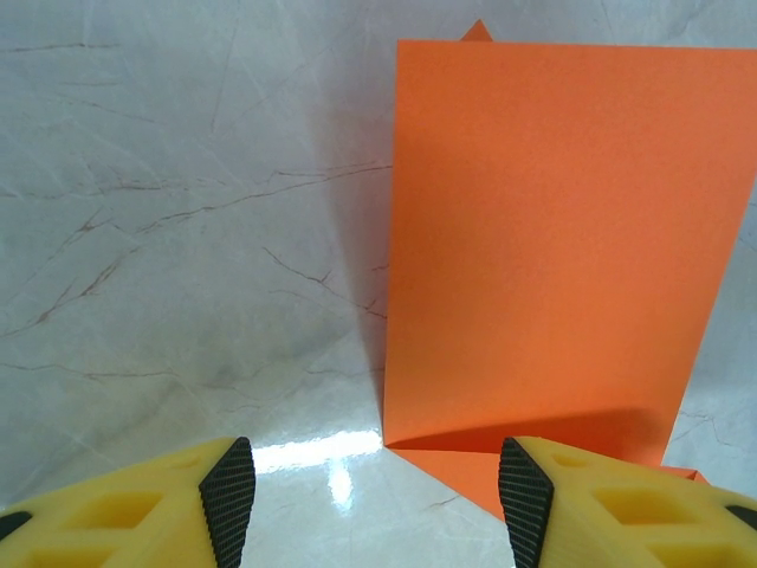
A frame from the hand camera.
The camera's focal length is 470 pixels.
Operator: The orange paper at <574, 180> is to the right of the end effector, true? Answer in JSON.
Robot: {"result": true}
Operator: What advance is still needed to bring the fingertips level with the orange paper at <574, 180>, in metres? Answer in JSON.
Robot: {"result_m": 0.035}
